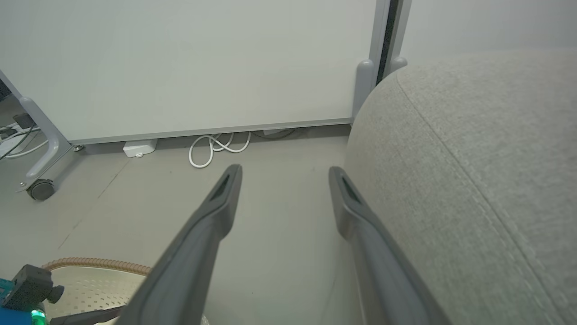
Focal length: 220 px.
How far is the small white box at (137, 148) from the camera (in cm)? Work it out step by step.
Real size ≈ 10.0 cm
Edge pixels: (123, 149), (155, 147)
Size in the image = sqrt((155 - 123)^2 + (149 - 147)^2) = 32 px
Depth = focal length * real size / size in the image = 220 * 10.0 / 32 = 68.8 cm
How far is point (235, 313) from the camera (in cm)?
38.0
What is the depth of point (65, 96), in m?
0.592
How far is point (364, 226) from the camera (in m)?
0.073
